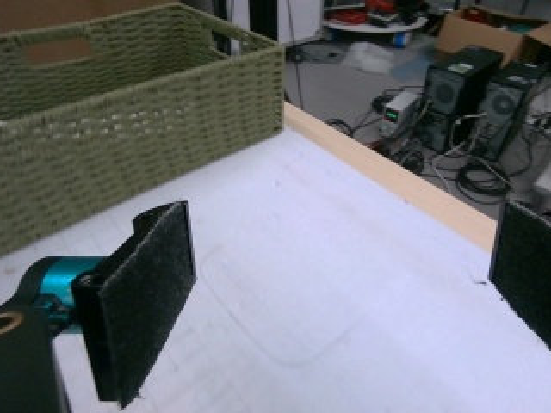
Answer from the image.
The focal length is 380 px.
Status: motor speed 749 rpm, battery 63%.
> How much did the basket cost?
Can't tell from the photo.
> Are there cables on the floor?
Yes, there are cables lying on the floor.
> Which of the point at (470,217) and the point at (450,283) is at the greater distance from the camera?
That's the point at (470,217).
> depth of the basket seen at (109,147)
About 0.376 m.
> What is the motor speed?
The motor speed is 749 rpm.
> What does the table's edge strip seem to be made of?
It seems to be made of wood.
